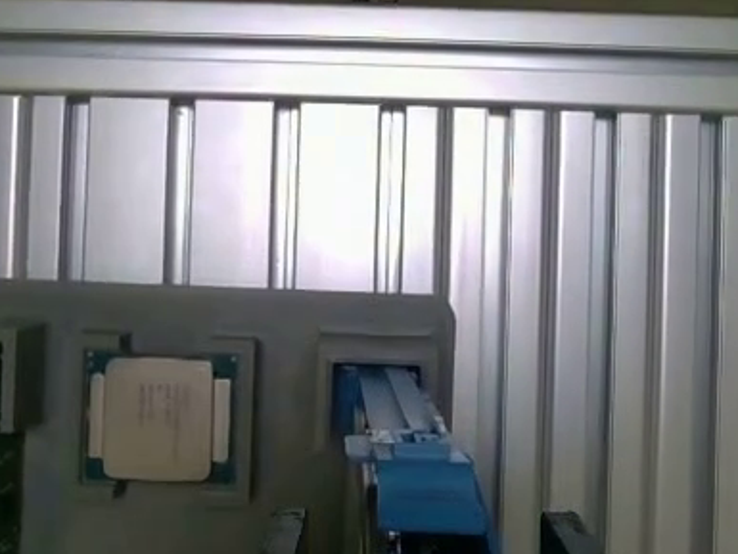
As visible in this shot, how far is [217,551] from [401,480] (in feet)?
0.561

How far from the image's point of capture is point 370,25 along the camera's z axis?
10.89 inches

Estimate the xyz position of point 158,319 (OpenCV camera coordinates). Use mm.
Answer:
(-76, 15, 272)

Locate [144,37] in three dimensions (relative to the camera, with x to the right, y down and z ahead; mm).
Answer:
(-84, -89, 276)

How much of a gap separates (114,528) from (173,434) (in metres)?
0.047

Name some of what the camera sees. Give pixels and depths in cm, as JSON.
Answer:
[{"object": "small square silver chip", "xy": [158, 418], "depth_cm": 25.8}]

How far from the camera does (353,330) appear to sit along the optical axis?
271mm

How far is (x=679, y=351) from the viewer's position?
0.282m

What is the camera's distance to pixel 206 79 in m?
0.277

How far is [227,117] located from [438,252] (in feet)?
0.305

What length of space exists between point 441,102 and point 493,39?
0.031 meters

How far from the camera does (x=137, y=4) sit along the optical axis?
0.275m

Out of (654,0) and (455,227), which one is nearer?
(455,227)

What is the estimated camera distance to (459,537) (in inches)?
4.84

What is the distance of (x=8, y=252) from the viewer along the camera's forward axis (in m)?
0.278

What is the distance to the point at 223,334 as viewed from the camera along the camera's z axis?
0.272 metres

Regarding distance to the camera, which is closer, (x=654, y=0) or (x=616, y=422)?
(x=616, y=422)
